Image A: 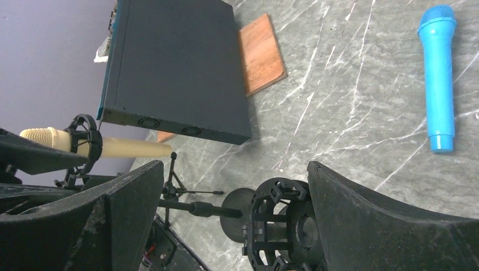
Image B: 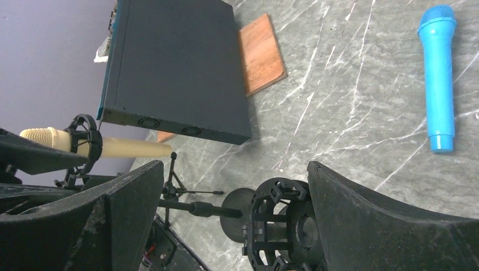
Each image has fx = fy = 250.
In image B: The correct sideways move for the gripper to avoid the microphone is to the left.
